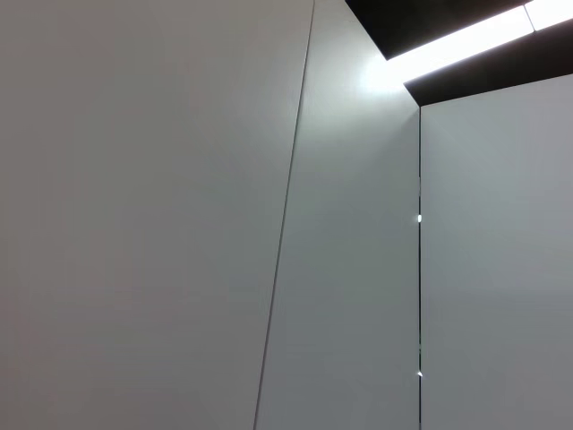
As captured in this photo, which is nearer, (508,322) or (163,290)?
(163,290)

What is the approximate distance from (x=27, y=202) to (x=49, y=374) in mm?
125

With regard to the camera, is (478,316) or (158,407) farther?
(478,316)

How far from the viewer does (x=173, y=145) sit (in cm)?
52.5

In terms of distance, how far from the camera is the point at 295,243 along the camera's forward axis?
66.3 cm

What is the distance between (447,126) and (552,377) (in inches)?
20.02

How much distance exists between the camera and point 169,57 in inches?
21.40

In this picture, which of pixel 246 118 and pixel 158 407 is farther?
pixel 246 118

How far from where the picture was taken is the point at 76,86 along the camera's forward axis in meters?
0.453

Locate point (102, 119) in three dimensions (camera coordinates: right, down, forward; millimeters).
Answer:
(-151, -83, 467)

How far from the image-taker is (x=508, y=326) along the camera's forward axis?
832 mm

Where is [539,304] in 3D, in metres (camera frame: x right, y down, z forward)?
(0.383, 0.129, 0.816)

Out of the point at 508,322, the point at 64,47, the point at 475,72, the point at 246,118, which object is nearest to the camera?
the point at 64,47

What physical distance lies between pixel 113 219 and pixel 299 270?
266mm

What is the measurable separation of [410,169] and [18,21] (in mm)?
746

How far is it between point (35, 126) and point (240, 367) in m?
0.291

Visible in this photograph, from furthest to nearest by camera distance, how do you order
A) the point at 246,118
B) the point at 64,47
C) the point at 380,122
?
1. the point at 380,122
2. the point at 246,118
3. the point at 64,47

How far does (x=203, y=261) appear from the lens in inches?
20.79

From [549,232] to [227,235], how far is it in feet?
1.811

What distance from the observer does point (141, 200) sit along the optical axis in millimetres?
483

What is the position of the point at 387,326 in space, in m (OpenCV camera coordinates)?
(0.160, 0.164, 0.822)

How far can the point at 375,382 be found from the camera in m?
0.760

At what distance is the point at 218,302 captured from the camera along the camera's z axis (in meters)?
0.534
